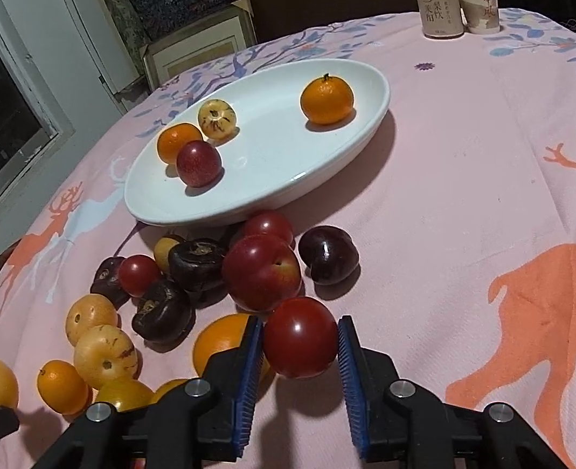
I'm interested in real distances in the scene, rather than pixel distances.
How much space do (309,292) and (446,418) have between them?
0.120 metres

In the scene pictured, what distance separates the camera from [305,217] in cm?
22.0

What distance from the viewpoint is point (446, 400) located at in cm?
10.9

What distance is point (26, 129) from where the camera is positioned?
109.0cm

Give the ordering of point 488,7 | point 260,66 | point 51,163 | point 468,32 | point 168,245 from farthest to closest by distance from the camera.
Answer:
point 51,163
point 260,66
point 468,32
point 488,7
point 168,245

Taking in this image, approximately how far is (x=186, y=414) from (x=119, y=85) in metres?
1.779

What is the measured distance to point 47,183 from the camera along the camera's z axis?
1133mm

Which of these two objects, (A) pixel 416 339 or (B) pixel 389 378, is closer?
(B) pixel 389 378

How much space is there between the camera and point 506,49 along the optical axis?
310 mm

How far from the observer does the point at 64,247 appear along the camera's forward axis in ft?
1.032

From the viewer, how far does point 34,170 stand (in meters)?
1.073

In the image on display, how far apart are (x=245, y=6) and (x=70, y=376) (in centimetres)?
145.8

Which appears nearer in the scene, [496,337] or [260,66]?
[496,337]

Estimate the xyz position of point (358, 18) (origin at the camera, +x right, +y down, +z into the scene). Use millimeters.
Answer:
(275, -876, 1114)

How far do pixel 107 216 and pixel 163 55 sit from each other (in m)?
1.429

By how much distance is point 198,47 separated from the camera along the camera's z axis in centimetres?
132.9

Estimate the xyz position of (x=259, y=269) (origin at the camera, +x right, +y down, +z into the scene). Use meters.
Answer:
(-0.014, 0.016, 0.158)

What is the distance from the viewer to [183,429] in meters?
0.063

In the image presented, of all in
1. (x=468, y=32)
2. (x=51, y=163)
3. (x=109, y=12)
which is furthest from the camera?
(x=109, y=12)

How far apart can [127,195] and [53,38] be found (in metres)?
1.473

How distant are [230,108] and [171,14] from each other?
155.3cm

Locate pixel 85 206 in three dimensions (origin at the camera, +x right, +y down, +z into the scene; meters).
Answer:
(-0.252, -0.036, 0.357)
